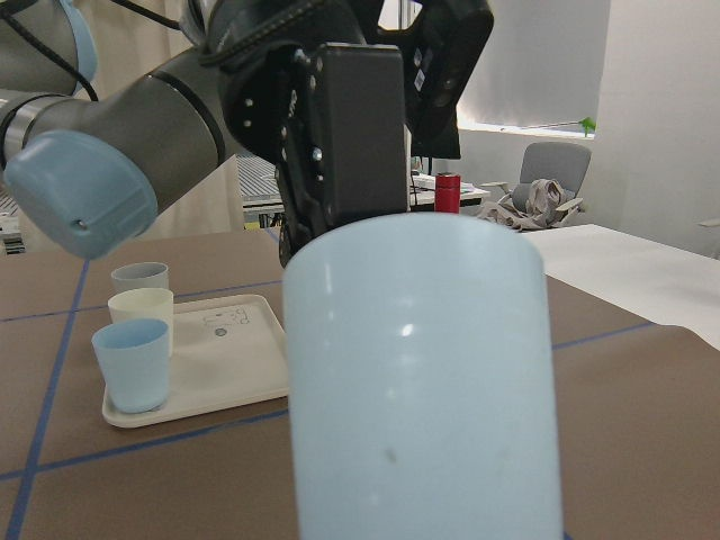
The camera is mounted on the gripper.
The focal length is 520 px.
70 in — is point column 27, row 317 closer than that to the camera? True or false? True.
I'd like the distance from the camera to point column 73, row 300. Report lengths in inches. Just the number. 34.2
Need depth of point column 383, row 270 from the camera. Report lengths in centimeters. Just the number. 15.0
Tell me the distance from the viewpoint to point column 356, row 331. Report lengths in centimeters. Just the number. 14.9
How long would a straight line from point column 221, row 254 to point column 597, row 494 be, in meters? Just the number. 0.862
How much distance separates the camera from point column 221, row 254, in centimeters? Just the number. 110.9
